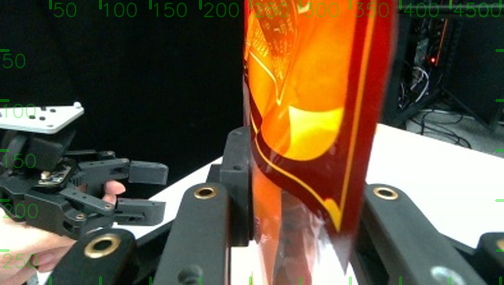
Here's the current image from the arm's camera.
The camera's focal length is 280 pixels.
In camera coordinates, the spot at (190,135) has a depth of 1.197 m.
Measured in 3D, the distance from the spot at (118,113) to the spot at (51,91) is 0.202 m.
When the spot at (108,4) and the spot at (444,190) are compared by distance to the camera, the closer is the spot at (444,190).
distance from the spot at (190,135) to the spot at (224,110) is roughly 0.202 m
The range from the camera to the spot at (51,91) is 0.855 m.
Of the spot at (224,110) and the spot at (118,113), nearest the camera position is the spot at (118,113).
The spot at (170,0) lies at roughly 1.002 m from the camera.
